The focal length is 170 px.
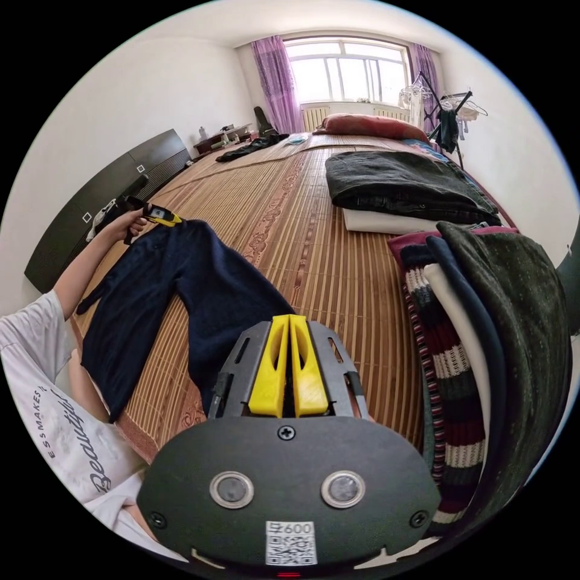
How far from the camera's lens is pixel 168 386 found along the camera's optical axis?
0.242m

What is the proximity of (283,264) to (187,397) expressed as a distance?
0.880 feet

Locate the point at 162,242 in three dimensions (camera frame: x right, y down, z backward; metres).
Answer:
(-0.479, -0.205, -0.514)

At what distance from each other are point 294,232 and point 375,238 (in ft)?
0.528

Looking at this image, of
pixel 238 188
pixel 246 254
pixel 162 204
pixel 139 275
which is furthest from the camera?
pixel 162 204

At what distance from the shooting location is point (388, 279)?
0.245 metres

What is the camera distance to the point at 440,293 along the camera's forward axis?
4.51 inches

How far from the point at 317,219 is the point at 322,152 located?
51.2 centimetres

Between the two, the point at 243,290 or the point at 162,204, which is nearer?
the point at 243,290

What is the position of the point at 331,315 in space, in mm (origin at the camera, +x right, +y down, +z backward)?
(58, 24, -227)

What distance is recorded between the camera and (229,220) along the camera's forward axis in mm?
468

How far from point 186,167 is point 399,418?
287.9 centimetres

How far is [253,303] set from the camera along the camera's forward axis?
24.2cm

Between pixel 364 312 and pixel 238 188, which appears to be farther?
pixel 238 188

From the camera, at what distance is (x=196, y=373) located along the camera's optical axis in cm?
21.2

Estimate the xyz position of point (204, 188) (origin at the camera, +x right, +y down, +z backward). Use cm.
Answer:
(-44.5, -56.3, -71.2)

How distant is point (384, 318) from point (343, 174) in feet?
1.044

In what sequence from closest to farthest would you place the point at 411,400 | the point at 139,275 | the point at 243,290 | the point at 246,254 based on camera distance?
the point at 411,400 → the point at 243,290 → the point at 246,254 → the point at 139,275

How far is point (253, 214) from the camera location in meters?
0.436

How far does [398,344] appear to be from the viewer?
193 mm

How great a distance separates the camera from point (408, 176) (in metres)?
0.283

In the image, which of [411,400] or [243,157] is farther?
[243,157]

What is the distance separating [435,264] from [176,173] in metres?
2.687
